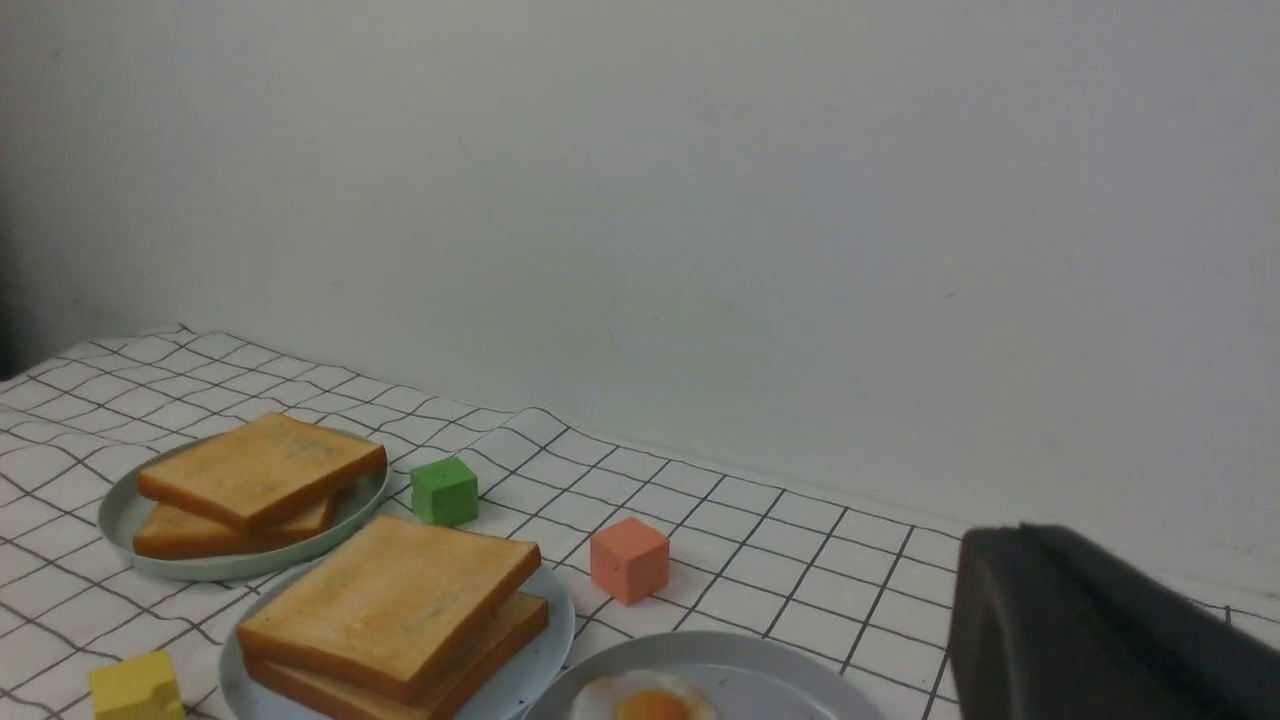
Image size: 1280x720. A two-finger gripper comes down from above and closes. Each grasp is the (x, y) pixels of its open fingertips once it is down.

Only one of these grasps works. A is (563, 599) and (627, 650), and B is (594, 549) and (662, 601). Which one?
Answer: B

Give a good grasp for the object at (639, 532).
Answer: [[578, 598], [673, 547]]

